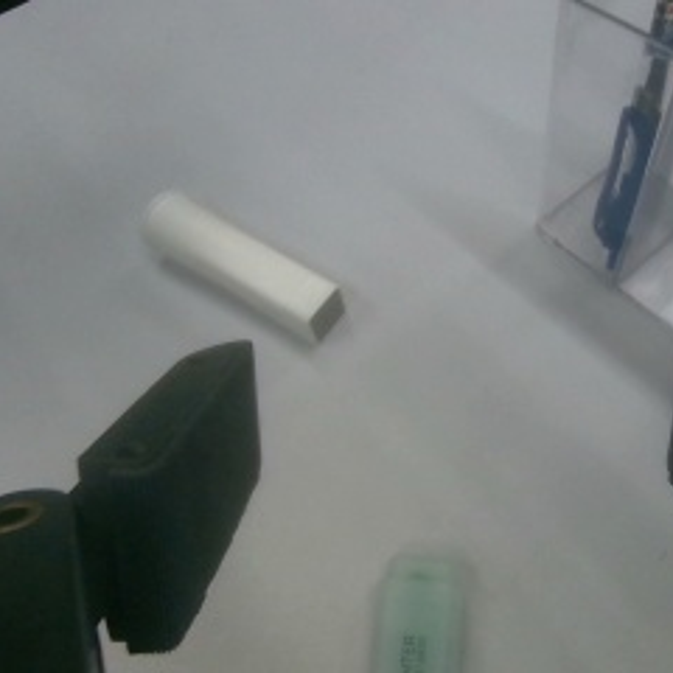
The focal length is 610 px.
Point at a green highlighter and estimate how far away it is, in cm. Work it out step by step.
Pixel: (419, 618)
Edges: (379, 612), (464, 612)
Apparent size = 464 - 379 = 85 px
Physical size ~ 2.4 cm
Distance from the camera = focal length * physical size / apparent size = 610 * 2.4 / 85 = 17.2 cm
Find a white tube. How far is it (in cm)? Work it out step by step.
Pixel: (242, 264)
Edges: (229, 289), (258, 238)
Apparent size = sqrt((258 - 229)**2 + (289 - 238)**2) = 59 px
Physical size ~ 2.3 cm
Distance from the camera = focal length * physical size / apparent size = 610 * 2.3 / 59 = 23.8 cm
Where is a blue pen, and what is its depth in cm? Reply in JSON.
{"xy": [635, 138], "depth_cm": 17.7}
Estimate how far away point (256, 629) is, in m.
0.186
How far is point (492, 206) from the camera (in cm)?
26.1
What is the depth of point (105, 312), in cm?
25.2
